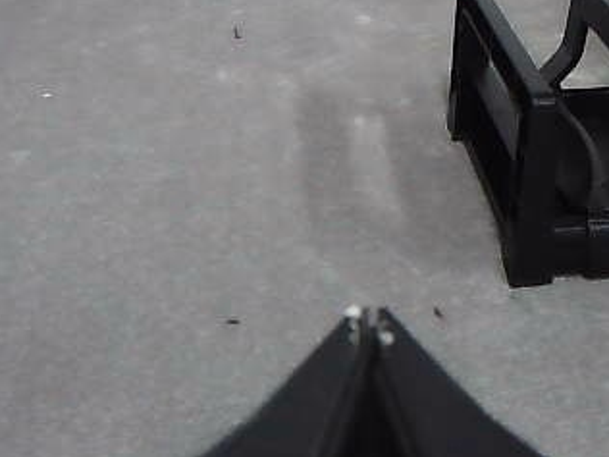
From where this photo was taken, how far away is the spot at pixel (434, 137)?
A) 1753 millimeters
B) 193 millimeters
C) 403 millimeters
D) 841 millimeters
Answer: C)
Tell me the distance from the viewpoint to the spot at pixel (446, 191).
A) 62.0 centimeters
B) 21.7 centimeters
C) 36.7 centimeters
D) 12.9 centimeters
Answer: C)
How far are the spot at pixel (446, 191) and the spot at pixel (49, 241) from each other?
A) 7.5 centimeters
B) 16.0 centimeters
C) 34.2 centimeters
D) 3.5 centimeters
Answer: B)
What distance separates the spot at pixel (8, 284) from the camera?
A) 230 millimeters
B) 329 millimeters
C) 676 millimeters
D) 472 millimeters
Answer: B)
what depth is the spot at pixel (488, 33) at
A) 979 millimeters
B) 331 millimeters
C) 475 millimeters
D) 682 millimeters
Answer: B)
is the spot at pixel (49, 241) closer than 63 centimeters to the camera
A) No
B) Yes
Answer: B)
